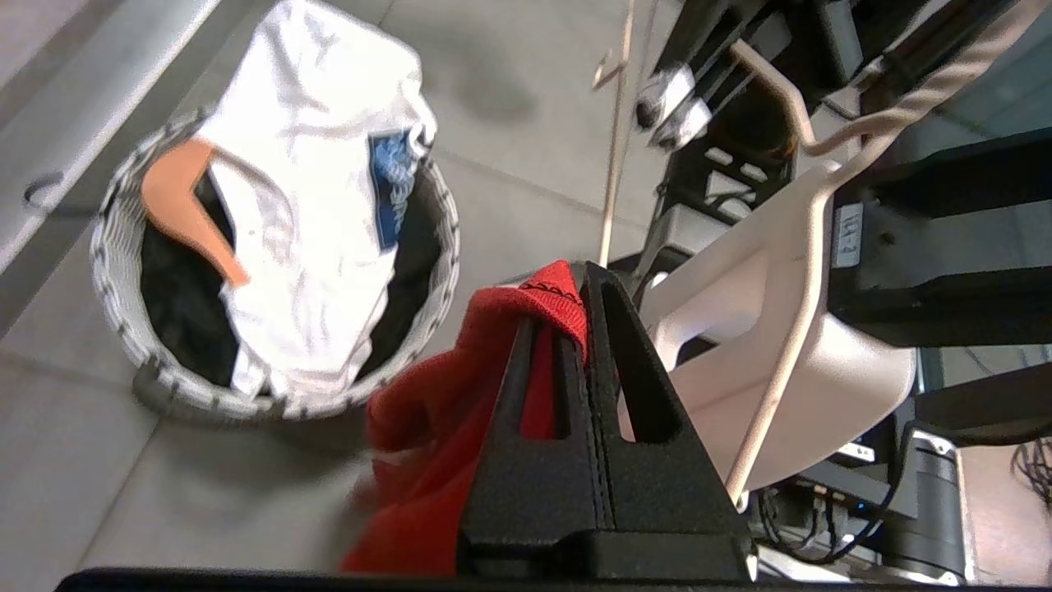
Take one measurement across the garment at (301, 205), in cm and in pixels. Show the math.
Real size ≈ 21.1 cm
Edge pixels: (215, 181), (398, 233)
Apparent size = √((398 - 215)² + (233 - 181)²) = 190 px
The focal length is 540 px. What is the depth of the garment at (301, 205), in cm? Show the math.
Depth = focal length × real size / apparent size = 540 × 21.1 / 190 = 60.0 cm
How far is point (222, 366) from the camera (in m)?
0.556
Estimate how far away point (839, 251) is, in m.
0.275
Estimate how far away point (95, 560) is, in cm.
70.9
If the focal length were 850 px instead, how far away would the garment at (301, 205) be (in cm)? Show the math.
Depth = focal length × real size / apparent size = 850 × 21.1 / 190 = 94.4 cm
